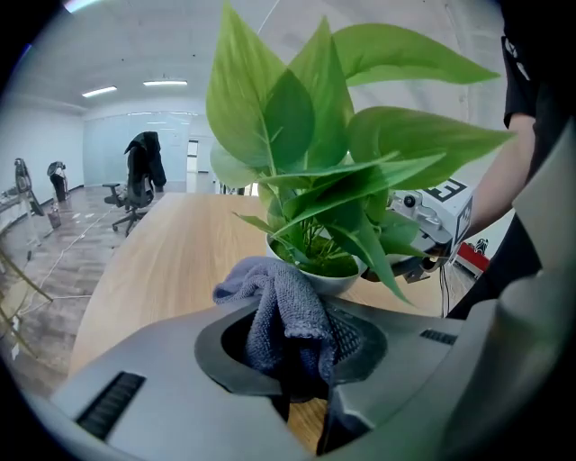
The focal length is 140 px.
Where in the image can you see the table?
(145, 262)

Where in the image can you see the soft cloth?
(286, 311)

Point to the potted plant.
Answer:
[315,199]

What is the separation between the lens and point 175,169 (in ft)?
11.236

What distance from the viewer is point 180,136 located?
122.38 inches
